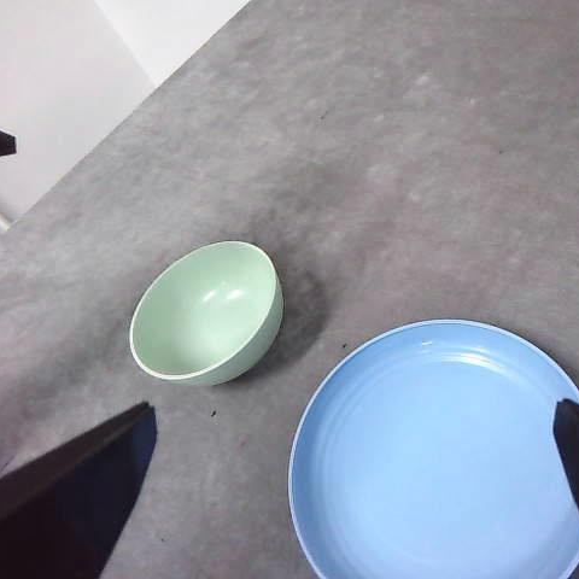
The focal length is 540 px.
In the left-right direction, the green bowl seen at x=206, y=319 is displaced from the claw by 140 mm to the left.
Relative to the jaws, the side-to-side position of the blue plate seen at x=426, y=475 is 47 mm to the right.
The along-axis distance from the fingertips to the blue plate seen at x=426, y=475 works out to 186 mm.
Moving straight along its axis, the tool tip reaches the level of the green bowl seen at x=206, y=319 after 366 mm.
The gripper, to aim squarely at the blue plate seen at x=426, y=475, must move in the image down.
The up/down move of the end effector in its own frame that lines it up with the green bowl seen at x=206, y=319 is 142 mm down.
